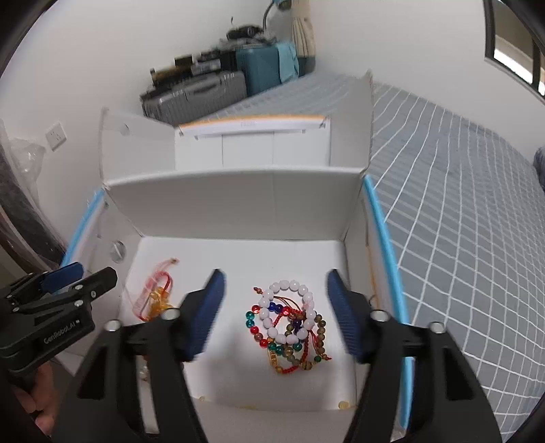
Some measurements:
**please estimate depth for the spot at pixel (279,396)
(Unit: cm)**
about 16.4 centimeters

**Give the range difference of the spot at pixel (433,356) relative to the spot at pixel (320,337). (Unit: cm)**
about -15.1 centimeters

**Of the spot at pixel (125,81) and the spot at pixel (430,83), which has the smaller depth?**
the spot at pixel (125,81)

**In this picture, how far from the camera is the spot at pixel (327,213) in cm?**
about 24.1 centimeters

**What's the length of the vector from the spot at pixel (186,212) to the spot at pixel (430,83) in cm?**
about 117.7 centimeters

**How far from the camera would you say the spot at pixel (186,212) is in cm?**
about 25.1 centimeters

